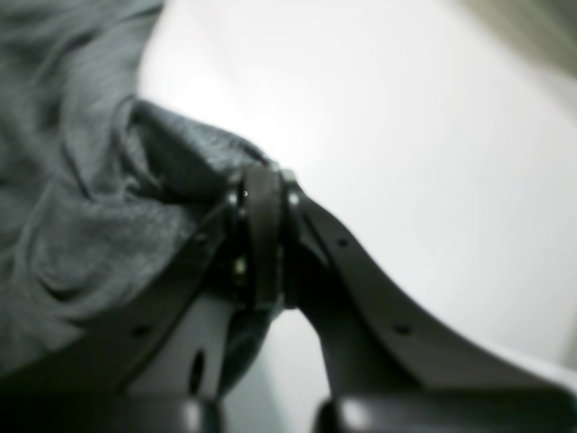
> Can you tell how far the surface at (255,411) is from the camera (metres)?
0.209 m.
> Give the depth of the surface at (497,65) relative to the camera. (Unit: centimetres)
36.4 cm.
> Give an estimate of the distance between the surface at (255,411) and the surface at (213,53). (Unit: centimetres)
27.3 cm.
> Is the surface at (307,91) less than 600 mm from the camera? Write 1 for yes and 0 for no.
1
